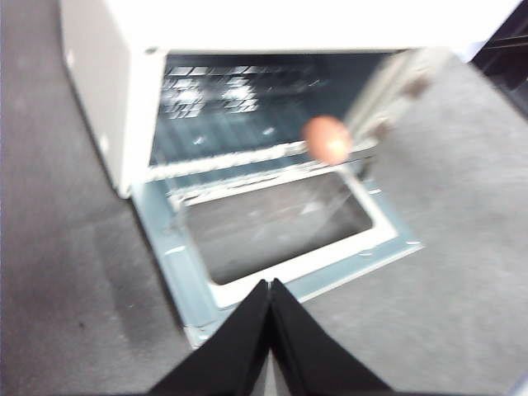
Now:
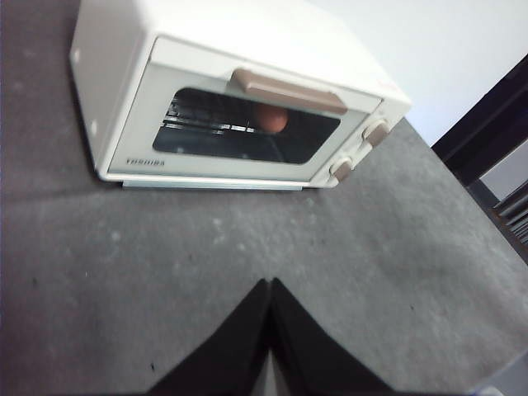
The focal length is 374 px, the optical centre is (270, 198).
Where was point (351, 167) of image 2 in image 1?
[392, 124]
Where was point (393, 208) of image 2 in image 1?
[441, 154]
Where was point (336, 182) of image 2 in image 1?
[377, 142]
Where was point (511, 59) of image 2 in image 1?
out of view
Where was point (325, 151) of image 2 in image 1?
[361, 115]
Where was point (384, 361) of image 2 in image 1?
[450, 334]
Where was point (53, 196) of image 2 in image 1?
[81, 225]
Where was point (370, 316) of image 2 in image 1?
[430, 287]
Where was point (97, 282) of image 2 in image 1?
[144, 311]
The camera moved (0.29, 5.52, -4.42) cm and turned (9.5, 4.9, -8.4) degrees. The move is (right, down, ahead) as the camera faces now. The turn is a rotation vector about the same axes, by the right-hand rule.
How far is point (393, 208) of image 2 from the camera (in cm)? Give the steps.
Match in image 1: (441, 154)
Lens distortion: small
With the camera's turn undone = (441, 154) rotated by (-9.5, -4.9, 8.4) degrees = (404, 239)
Parallax in y = 239 - 208 = 31 px
Pixels from centre = 239 - 198 = 41 px
Depth = (focal length · move down - pixels from centre · move ahead) / parallax = (374 · 5.52 - 41 · (-4.42)) / 31 = (2064.48 - (-181.22)) / 31 = 2245.7 / 31 = 72.4 cm
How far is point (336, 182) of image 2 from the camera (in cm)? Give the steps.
Match in image 1: (377, 142)
Lens distortion: small
With the camera's turn undone = (377, 142) rotated by (-9.5, -4.9, 8.4) degrees = (345, 218)
Parallax in y = 218 - 182 = 36 px
Pixels from centre = 218 - 198 = 20 px
Depth = (focal length · move down - pixels from centre · move ahead) / parallax = (374 · 5.52 - 20 · (-4.42)) / 36 = (2064.48 - (-88.4)) / 36 = 2152.88 / 36 = 59.8 cm
